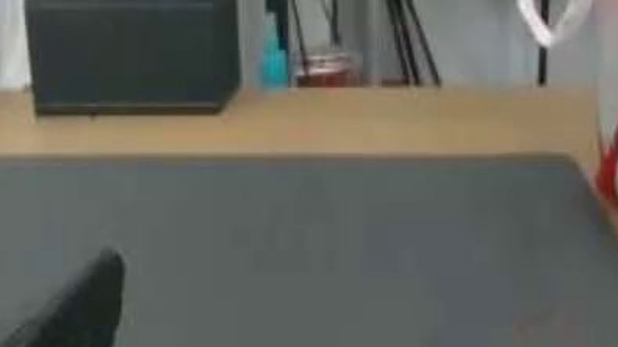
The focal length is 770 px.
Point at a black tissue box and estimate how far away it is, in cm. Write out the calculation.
Location: (110, 52)
Edges: (29, 51), (239, 47)
Apparent size = sqrt((239 - 29)^2 + (51 - 47)^2) = 210 px
Physical size ≈ 21.5 cm
Distance = focal length * physical size / apparent size = 770 * 21.5 / 210 = 78.8 cm
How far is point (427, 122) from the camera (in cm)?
77.8
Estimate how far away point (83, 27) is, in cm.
78.3
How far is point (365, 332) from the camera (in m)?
0.409
